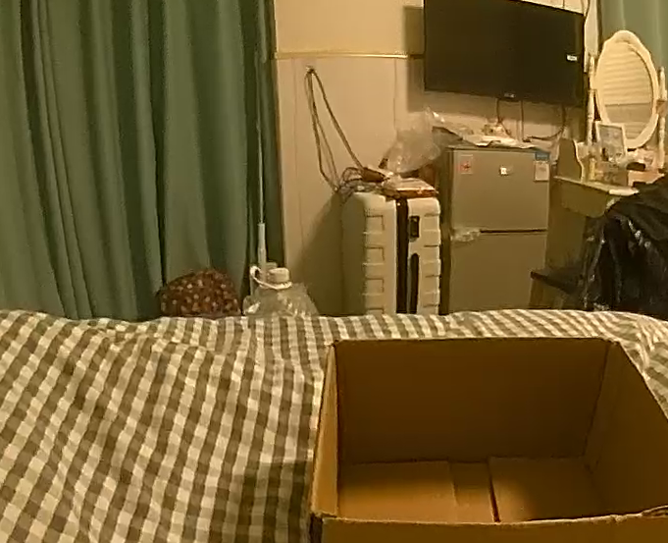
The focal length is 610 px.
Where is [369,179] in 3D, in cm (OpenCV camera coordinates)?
(12.8, -33.7, 218.0)

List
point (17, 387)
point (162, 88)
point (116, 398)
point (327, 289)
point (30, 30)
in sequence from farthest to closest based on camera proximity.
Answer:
point (327, 289)
point (162, 88)
point (30, 30)
point (116, 398)
point (17, 387)

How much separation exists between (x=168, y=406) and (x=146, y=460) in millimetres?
52

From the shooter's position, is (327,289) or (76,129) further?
(327,289)

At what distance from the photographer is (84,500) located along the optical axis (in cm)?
35.6

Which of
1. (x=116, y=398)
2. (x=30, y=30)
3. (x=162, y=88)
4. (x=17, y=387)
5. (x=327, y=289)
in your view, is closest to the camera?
(x=17, y=387)

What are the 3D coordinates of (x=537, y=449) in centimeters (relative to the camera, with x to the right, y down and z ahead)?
(16.6, 13.7, 45.5)

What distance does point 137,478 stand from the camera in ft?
1.279

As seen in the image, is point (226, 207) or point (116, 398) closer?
point (116, 398)

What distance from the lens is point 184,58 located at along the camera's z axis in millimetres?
2242

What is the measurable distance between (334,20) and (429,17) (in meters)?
0.365

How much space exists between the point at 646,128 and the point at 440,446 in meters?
2.531

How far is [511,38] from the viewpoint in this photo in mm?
2302

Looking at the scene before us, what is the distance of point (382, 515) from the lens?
0.405 m

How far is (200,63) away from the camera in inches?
89.44

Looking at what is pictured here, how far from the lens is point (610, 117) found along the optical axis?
2431 mm

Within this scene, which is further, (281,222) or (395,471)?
(281,222)

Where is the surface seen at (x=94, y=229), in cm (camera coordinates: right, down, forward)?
(-92.6, -19.5, 224.7)

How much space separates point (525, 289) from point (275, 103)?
1.167 m

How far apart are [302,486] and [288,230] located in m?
1.999

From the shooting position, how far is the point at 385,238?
78.89 inches

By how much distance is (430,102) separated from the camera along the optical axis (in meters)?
2.355

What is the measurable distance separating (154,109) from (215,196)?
0.437m
